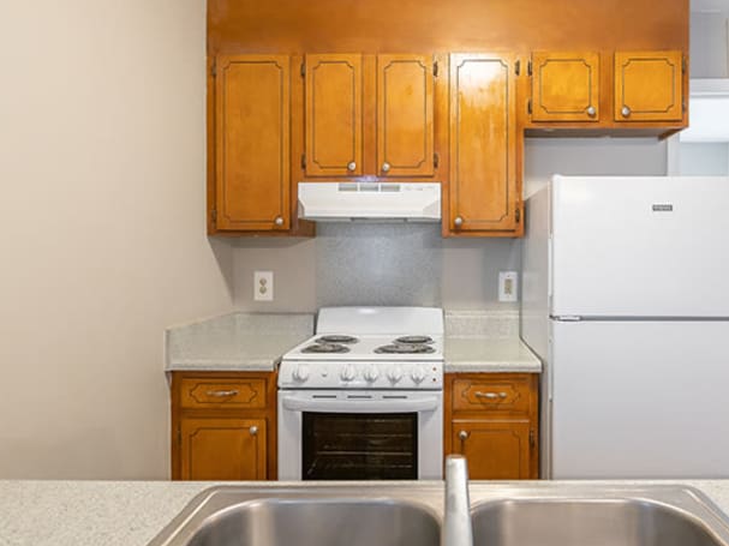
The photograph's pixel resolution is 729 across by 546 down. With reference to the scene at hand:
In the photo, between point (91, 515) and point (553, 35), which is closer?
point (91, 515)

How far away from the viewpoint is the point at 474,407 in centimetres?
218

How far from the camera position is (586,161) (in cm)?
270

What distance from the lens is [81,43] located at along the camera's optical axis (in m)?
1.83

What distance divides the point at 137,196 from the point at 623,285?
1.76 metres

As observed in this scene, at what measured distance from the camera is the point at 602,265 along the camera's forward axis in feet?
6.52

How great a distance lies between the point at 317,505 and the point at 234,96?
2189 millimetres

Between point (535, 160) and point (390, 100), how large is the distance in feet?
2.52

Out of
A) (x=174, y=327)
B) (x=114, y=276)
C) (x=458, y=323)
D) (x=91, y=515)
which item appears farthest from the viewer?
(x=458, y=323)

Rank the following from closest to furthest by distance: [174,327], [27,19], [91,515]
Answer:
[91,515] → [27,19] → [174,327]

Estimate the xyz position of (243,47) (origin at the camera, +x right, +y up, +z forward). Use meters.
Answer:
(-0.52, 1.01, 2.70)

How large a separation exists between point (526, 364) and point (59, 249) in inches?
62.8

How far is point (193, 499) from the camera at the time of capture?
86cm

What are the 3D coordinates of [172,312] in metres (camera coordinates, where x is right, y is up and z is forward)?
(-0.74, -0.16, 2.35)

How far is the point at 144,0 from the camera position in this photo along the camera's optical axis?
2218 millimetres

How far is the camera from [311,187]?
2.56m

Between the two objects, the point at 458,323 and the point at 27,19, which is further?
the point at 458,323

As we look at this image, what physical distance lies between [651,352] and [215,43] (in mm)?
2279

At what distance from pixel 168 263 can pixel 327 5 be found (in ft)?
4.43

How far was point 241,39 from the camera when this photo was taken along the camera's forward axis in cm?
271

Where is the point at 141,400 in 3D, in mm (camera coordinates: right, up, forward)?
(-784, -461, 2130)

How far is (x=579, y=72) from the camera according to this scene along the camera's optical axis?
8.03 feet

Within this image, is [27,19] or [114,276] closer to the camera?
[27,19]
